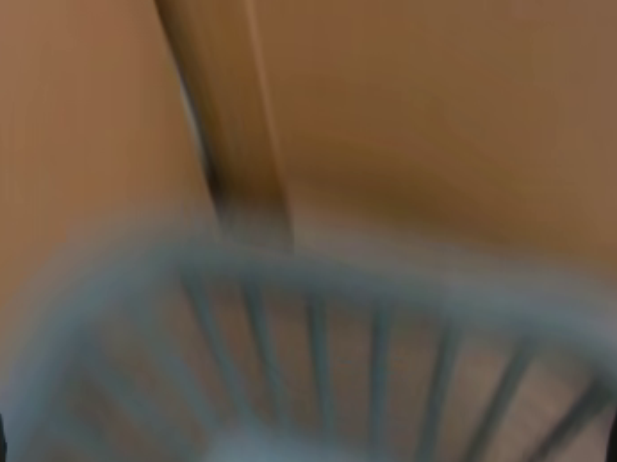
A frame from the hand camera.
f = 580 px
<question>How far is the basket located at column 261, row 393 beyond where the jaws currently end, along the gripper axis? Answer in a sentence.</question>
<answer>Counting only the direction the gripper points, the basket located at column 261, row 393 is ahead of the jaw tips by 9.8 inches.</answer>
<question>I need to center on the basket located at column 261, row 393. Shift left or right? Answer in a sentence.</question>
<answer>From the hand's current position, the basket located at column 261, row 393 is to the left.</answer>
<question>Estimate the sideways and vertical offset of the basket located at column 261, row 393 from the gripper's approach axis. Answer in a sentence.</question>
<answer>To center the basket located at column 261, row 393 on the tool axis, the gripper moves 1.0 inches left and 8.7 inches down.</answer>
